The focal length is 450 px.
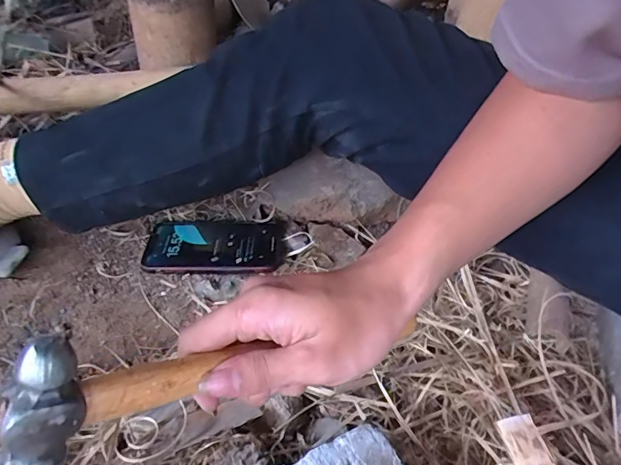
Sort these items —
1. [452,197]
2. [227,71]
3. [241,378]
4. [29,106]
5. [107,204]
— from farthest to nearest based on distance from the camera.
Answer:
[29,106]
[107,204]
[227,71]
[452,197]
[241,378]

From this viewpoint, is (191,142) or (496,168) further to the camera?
(191,142)

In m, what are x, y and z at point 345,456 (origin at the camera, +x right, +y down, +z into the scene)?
(0.024, 0.151, 0.305)

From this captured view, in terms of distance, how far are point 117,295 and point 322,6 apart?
360 millimetres

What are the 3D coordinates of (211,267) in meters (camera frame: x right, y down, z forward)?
(-0.113, 0.040, 0.513)

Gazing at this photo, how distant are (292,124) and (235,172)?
0.282ft

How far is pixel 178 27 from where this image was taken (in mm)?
542

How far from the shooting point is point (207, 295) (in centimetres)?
49.2

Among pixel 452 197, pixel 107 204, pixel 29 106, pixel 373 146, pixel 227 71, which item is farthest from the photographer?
pixel 29 106

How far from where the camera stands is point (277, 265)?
52.6 centimetres

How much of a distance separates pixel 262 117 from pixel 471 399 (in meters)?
0.314

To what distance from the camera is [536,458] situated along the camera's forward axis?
0.842 ft

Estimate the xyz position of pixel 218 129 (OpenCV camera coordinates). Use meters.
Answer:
(-0.087, -0.098, 0.426)

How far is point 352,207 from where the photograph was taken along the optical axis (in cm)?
53.2

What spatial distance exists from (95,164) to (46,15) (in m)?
0.720

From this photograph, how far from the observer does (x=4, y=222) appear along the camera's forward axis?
469 mm

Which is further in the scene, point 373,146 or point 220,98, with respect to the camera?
point 220,98

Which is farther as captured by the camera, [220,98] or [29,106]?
[29,106]

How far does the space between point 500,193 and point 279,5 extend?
1.110m

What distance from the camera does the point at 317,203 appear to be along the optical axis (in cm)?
52.8

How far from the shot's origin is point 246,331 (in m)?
0.234

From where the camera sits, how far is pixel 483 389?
15.80 inches

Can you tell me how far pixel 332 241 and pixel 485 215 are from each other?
28.7cm
